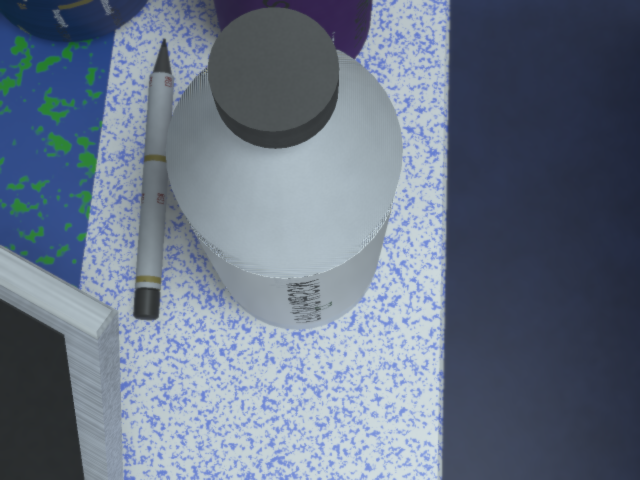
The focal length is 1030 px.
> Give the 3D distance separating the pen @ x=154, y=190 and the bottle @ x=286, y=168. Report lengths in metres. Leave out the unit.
0.180
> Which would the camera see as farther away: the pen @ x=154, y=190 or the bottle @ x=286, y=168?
pen
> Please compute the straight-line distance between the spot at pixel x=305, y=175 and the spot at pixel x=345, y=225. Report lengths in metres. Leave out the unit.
0.026
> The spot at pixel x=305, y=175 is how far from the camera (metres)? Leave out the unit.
0.261
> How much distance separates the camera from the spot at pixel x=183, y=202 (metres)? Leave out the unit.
0.289
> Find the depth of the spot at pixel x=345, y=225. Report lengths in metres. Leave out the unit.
0.282
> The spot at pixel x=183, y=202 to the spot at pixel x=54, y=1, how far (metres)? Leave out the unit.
0.160
